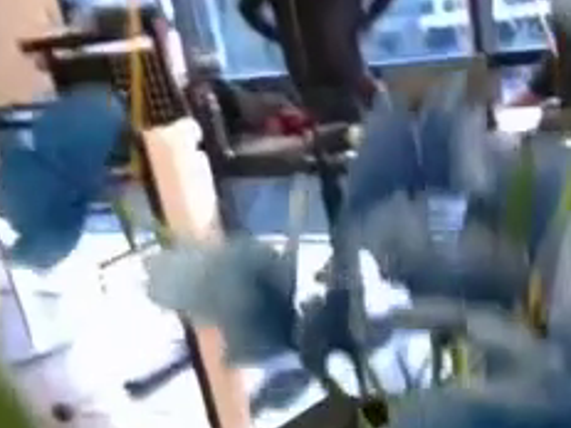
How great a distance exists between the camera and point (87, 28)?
7.683 feet

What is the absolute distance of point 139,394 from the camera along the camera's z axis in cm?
307.9

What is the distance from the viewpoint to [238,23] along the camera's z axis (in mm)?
3616

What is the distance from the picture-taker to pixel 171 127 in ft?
7.21

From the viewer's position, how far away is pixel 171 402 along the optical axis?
2.98m

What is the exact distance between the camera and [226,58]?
368.1 centimetres

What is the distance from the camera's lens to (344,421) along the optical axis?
0.304 feet

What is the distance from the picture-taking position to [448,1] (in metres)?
3.20

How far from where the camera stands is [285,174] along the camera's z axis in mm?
2293
